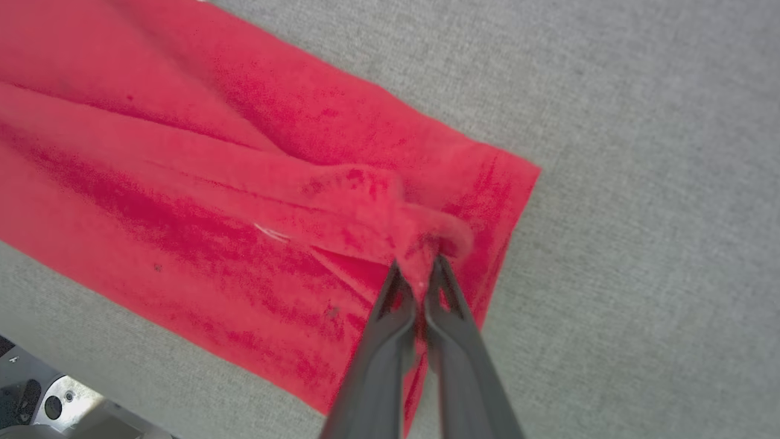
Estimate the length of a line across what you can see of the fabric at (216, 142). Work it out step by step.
Physical span: about 13.2 cm
Opposite edges: (133, 310), (270, 35)
Span in pixels = sqrt((270 - 133)^2 + (310 - 35)^2) = 307 px
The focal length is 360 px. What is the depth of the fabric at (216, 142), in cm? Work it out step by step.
Depth = focal length * physical span / span in pixels = 360 * 13.2 / 307 = 15.5 cm
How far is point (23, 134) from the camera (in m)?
0.152
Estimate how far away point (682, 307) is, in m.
0.145
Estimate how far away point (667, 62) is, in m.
0.142
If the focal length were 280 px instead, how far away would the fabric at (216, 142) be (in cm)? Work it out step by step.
Depth = focal length * physical span / span in pixels = 280 * 13.2 / 307 = 12.0 cm
